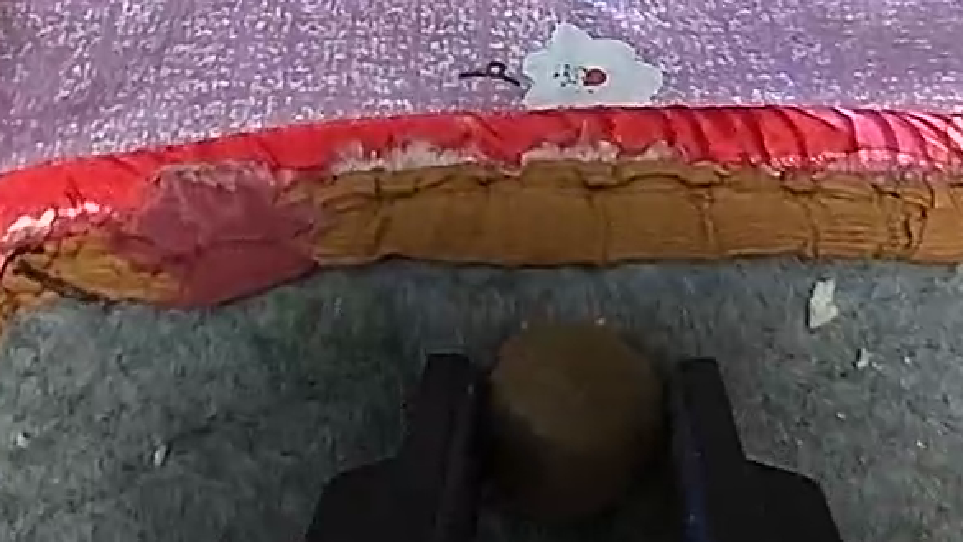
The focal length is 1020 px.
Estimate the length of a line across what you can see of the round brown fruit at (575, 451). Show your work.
True span: about 2.5 cm
Opposite edges: (575, 322), (575, 523)
Span in pixels = 523 - 322 = 201 px
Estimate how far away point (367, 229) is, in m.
0.13
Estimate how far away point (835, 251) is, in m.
0.14
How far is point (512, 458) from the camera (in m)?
0.11
